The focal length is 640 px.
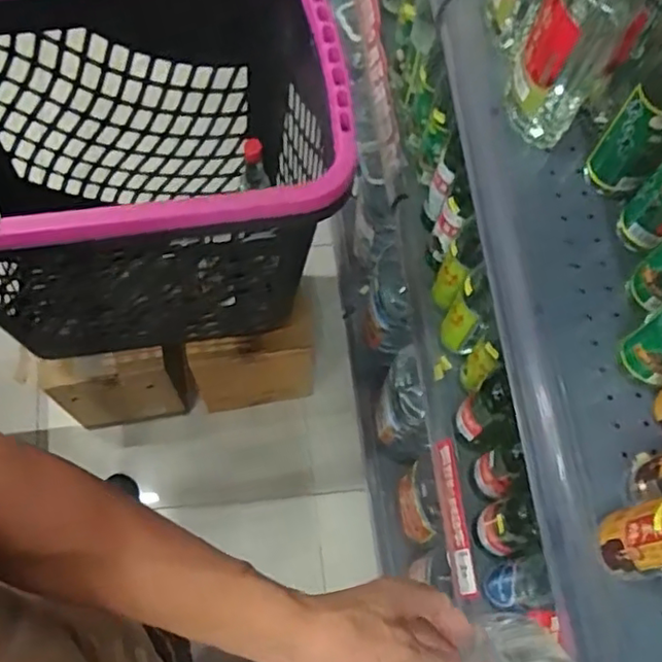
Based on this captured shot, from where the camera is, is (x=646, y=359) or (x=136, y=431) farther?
(x=136, y=431)

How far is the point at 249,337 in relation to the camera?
1.174 metres

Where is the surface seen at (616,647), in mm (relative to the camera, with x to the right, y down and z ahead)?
(230, 259, 502)

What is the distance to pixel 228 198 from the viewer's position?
707 mm

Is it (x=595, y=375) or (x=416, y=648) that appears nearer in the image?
(x=416, y=648)

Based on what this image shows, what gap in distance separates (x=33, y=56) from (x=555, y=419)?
81.7 centimetres

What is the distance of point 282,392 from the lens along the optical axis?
135.6 cm

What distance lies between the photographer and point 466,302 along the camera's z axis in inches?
32.10

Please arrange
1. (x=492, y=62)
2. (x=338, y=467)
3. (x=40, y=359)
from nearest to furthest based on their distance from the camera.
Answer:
1. (x=492, y=62)
2. (x=40, y=359)
3. (x=338, y=467)

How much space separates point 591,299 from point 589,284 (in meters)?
0.018

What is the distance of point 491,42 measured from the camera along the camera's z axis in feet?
2.267

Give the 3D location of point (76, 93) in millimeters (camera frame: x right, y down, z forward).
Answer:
(-372, -333, 962)

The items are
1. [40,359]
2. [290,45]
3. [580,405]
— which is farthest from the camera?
[40,359]

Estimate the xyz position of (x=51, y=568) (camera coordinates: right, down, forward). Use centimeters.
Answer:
(-16.0, 13.6, 33.4)

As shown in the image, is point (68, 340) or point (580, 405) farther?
point (68, 340)

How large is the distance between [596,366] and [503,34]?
12.83 inches

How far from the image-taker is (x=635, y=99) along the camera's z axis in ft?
1.841

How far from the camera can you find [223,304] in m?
1.055

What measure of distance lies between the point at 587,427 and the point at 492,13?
0.406 metres

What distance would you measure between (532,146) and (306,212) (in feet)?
0.782

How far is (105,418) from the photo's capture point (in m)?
1.295

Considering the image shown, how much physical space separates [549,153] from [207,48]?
1.750ft

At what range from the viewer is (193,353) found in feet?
3.823
